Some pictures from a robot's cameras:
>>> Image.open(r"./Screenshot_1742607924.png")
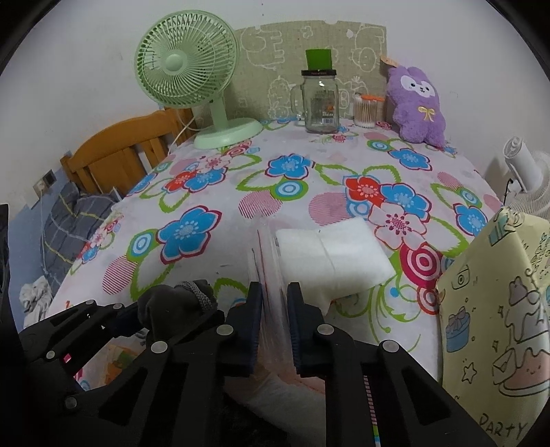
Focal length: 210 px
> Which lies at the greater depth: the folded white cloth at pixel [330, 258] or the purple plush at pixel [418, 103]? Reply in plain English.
Ranking the folded white cloth at pixel [330, 258] and the purple plush at pixel [418, 103] by depth, the farther comes out as the purple plush.
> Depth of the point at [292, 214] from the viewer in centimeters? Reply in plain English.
Looking through the camera, the point at [292, 214] is about 23.1cm away.
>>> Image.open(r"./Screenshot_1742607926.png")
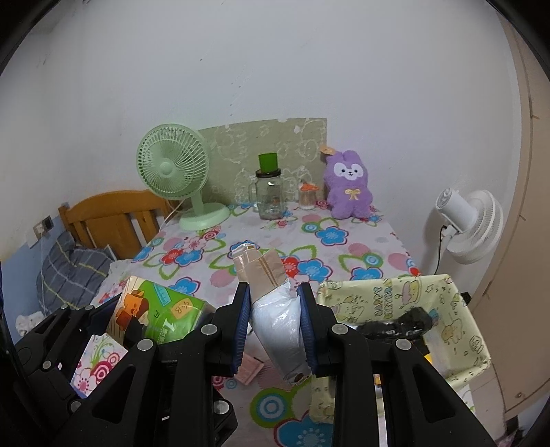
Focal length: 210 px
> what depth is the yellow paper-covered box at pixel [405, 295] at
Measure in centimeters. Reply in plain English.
The depth at the yellow paper-covered box at pixel [405, 295] is 23.5cm.
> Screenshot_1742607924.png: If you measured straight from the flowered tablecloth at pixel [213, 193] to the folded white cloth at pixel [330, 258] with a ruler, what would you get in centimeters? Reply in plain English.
The straight-line distance between the flowered tablecloth at pixel [213, 193] and the folded white cloth at pixel [330, 258] is 20.2cm.
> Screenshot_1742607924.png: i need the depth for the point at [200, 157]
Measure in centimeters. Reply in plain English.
From where the picture was taken, the point at [200, 157] is about 39.5cm away.
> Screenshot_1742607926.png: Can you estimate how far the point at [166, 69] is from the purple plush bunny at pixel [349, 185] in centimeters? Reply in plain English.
The distance from the purple plush bunny at pixel [349, 185] to the point at [166, 69] is 73.5cm.
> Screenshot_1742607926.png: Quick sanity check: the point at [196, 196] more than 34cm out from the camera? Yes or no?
yes
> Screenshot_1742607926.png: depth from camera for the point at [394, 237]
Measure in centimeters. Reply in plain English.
The photo places the point at [394, 237] at a depth of 47.7cm.
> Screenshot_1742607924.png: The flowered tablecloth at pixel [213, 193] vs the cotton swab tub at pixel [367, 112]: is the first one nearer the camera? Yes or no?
yes
